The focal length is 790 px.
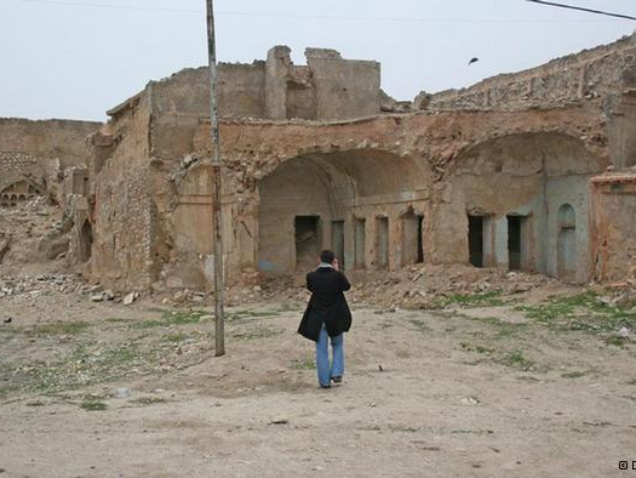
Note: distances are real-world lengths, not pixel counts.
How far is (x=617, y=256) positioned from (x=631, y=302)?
6.93 ft

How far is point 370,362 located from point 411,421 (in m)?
3.38

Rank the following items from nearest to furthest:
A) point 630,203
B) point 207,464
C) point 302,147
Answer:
point 207,464 < point 630,203 < point 302,147

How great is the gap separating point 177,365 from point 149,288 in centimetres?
876

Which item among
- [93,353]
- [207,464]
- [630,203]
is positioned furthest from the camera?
[630,203]

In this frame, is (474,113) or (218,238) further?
(474,113)

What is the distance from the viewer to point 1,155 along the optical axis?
37224mm

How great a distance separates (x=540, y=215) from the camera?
21170 millimetres

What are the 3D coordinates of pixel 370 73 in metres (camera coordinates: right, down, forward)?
(1.67, -5.32, 25.56)

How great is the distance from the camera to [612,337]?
1242 centimetres

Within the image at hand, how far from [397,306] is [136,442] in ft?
36.5

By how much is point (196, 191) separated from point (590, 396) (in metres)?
12.5

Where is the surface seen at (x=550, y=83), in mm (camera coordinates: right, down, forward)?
(7024, -4705, 24174)

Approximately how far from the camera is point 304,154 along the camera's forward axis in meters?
20.7

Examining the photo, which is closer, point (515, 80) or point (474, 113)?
point (474, 113)

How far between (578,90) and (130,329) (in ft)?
47.7

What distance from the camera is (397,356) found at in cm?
1151

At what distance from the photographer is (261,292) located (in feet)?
63.9

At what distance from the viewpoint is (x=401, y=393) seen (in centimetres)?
902

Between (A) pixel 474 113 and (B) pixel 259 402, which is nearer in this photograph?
(B) pixel 259 402

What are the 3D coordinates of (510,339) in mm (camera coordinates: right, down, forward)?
(3060, 1589, 12699)

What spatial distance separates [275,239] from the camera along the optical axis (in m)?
22.9

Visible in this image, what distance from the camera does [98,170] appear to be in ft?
82.0
